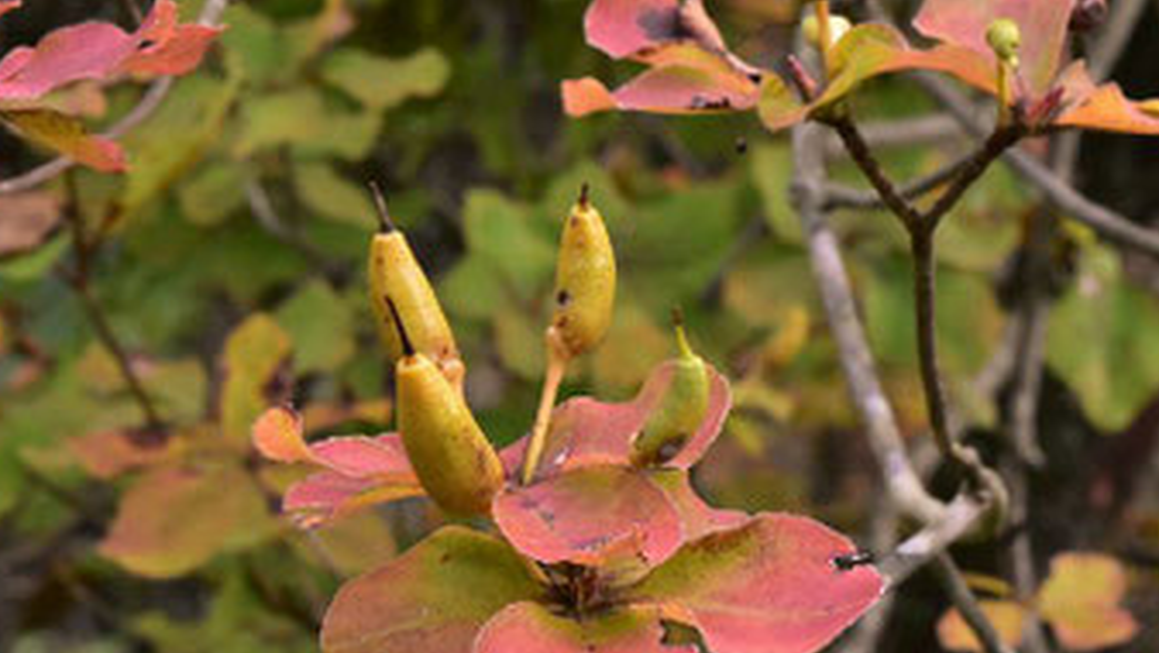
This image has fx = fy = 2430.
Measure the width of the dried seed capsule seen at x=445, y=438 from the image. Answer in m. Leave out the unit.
0.009
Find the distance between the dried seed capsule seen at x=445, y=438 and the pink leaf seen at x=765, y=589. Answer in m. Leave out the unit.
0.044
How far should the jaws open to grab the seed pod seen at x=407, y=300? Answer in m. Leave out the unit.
0.008
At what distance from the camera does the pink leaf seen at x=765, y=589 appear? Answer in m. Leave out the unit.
0.301
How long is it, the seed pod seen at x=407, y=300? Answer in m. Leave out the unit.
0.025
